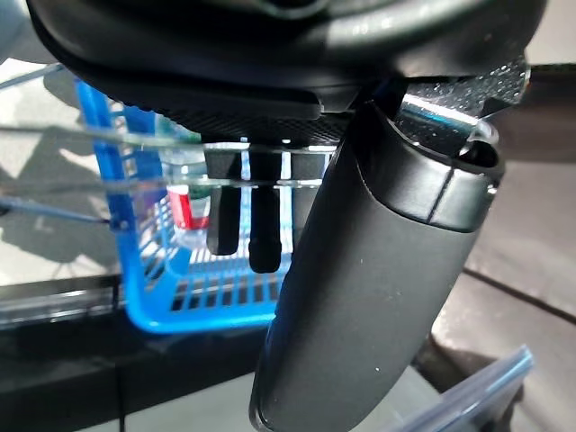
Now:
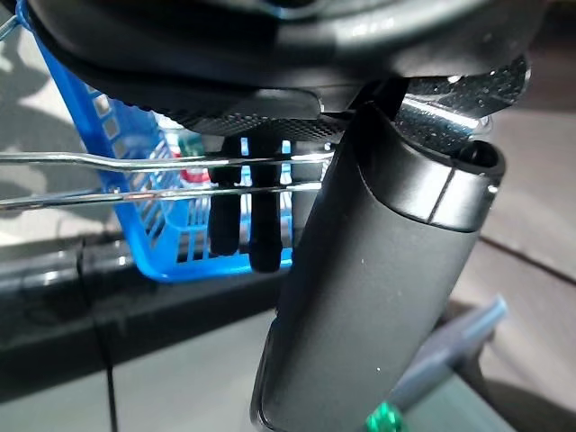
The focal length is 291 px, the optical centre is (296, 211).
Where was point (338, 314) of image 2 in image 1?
moved
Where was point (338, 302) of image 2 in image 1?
moved
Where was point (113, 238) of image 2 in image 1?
hidden
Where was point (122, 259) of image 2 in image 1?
hidden
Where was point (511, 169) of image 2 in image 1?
[519, 217]
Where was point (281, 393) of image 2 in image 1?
on the gripper
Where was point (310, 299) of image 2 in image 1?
on the gripper
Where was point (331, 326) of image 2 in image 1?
moved
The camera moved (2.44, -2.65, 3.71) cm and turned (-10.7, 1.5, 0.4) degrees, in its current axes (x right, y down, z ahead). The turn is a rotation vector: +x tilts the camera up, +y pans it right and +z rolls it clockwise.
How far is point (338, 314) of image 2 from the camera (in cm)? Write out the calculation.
Match in image 1: it moved, so can't triangulate
Depth ≈ 8.1 cm
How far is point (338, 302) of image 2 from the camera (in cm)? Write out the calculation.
Match in image 1: it moved, so can't triangulate
Depth ≈ 8.0 cm
